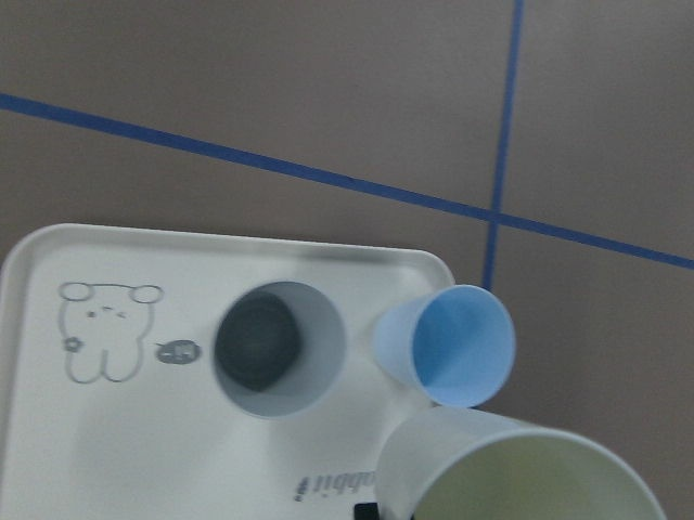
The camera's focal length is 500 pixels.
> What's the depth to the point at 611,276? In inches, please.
Approx. 17.4 inches.
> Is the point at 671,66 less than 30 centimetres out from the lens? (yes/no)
No.
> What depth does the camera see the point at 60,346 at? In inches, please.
Approx. 11.9 inches.
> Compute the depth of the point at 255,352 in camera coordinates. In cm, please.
Approx. 33.6 centimetres.
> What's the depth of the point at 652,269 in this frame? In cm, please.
Approx. 45.6 centimetres.
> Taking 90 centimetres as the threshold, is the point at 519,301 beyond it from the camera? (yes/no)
No.
